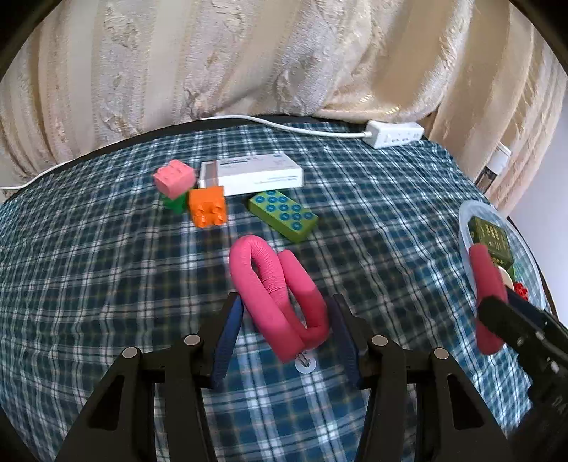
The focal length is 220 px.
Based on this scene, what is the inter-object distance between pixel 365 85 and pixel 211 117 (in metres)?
0.300

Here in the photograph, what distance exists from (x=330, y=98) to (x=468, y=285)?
0.355 metres

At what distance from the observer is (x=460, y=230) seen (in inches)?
7.35

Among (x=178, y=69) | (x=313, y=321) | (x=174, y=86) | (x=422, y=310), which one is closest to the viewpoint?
(x=313, y=321)

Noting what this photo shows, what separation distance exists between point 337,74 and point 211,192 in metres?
0.280

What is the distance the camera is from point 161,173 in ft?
0.581

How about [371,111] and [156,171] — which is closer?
[156,171]

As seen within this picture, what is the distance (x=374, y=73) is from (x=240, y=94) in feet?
0.872

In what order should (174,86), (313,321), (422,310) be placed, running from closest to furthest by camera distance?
(313,321)
(422,310)
(174,86)

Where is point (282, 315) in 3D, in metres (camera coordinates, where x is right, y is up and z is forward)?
(-0.002, -0.037, 0.106)

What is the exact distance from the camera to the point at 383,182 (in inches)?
10.59

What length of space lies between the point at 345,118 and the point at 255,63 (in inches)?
7.32

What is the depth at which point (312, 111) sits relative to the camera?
0.335 metres

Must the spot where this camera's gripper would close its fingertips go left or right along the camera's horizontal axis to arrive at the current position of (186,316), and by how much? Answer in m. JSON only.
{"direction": "left", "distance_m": 0.071}

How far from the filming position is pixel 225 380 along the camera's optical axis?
0.118 m

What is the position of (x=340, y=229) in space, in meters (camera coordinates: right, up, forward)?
(0.054, 0.011, 0.208)

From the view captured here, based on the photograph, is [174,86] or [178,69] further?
[174,86]

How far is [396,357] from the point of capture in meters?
0.064

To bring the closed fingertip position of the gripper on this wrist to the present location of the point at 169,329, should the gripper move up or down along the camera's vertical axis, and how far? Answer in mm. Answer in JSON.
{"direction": "down", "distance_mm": 28}

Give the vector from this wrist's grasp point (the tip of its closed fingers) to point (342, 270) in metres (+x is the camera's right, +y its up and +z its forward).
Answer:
(0.048, 0.010, 0.048)

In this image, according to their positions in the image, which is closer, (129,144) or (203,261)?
(203,261)

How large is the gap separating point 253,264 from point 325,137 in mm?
287

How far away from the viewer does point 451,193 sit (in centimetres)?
28.6

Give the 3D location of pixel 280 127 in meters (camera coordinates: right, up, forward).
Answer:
(-0.007, 0.183, 0.318)

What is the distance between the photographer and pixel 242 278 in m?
0.115

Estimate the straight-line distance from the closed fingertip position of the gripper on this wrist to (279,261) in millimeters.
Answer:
23

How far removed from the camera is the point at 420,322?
0.153 meters
